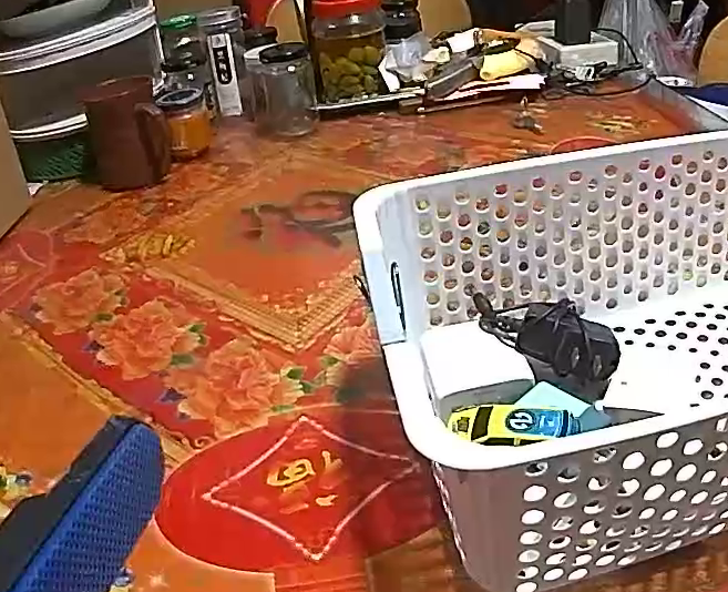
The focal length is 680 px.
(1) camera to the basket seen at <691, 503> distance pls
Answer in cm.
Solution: roughly 24.8 cm
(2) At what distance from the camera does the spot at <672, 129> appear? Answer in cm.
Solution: roughly 71.1 cm
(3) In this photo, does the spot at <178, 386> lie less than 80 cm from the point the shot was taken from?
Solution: yes
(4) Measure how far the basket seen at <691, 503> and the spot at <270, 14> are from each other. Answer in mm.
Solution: roughly 1233 mm
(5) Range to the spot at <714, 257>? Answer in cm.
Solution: roughly 42.6 cm
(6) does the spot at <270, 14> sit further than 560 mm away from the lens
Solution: yes
